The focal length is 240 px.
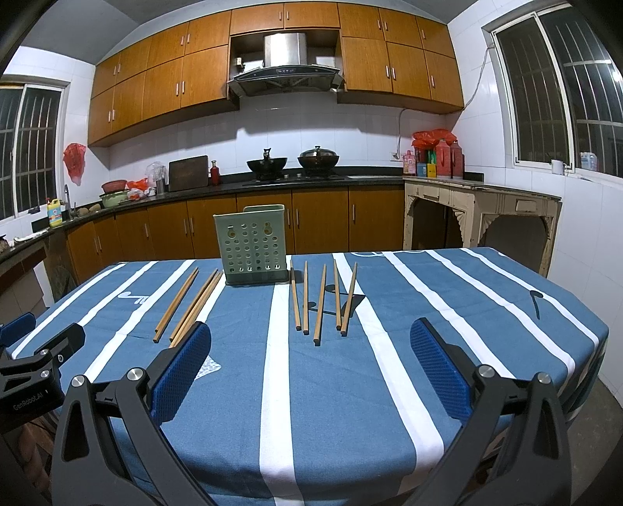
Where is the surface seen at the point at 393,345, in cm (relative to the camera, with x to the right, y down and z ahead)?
(10.5, 11.9, 28.2)

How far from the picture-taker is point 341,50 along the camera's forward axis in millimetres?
1426

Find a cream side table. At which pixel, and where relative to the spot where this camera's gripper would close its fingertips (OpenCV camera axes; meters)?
[483,218], offset (0.732, -0.184, 0.698)

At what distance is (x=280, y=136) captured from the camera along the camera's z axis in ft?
6.384

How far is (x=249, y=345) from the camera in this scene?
293 mm

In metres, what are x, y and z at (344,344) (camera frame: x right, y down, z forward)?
(0.042, 0.118, 0.291)

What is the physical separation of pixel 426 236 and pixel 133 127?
271.5 centimetres

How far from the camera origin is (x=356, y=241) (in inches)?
66.59

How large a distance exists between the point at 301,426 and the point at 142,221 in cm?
194.1

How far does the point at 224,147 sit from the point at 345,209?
1268mm

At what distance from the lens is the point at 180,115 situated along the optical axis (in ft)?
5.379

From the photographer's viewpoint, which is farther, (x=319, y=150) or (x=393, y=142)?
(x=393, y=142)

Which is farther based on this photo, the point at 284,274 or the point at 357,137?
the point at 357,137

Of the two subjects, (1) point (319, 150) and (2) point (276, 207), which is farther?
(1) point (319, 150)

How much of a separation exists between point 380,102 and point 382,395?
87.49 inches

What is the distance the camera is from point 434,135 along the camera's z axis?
1.807m

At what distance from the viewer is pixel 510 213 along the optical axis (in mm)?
820

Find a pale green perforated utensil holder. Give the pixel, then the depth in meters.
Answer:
(252, 246), 0.445 meters

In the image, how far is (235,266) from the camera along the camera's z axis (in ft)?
1.500
